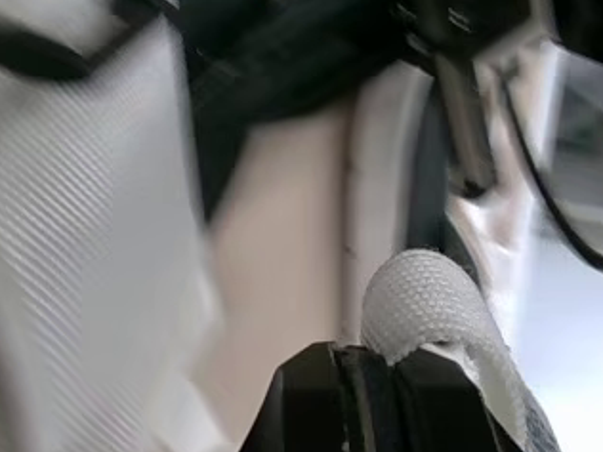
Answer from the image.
Is the point at (x=287, y=401) or is the white strap seen at (x=424, y=304) the farther one from the camera? The white strap seen at (x=424, y=304).
the depth at the point at (x=63, y=226) (cm)? Round it. 12 centimeters.
how far away is the point at (x=2, y=210) from the camera in this shot
I need it in cm. Round it. 11 centimeters.
How far into the scene is the point at (x=458, y=105), counting from the camera (cm)? Round it. 22 centimeters.
Can you estimate how far the white strap seen at (x=424, y=304) is from the point at (x=2, y=210) (cm)? Round it. 6 centimeters.
